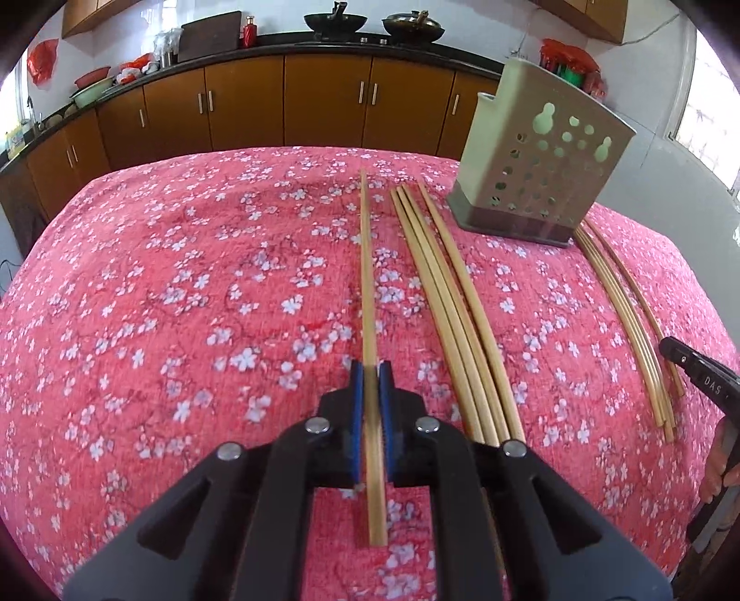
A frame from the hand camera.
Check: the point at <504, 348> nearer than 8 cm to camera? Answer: No
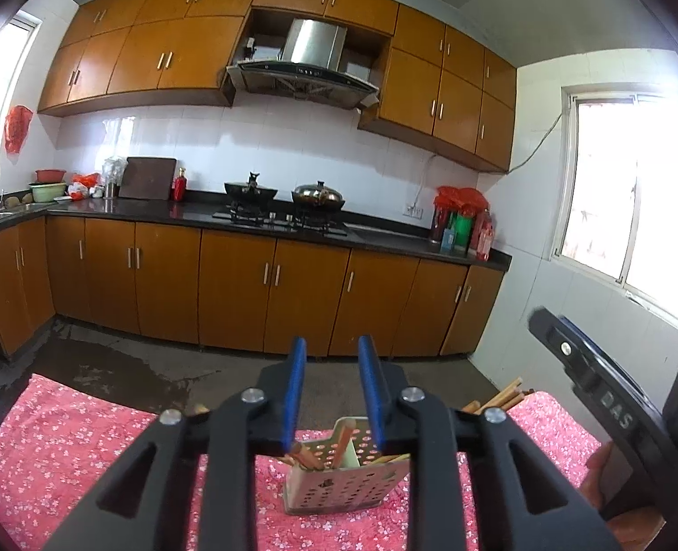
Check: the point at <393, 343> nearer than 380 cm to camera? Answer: Yes
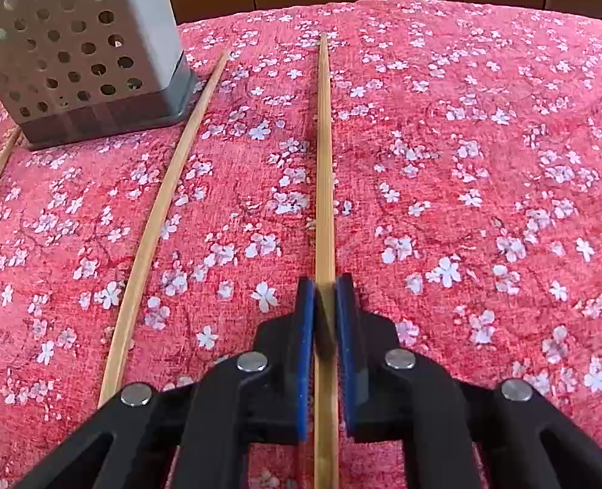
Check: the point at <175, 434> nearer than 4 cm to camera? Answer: No
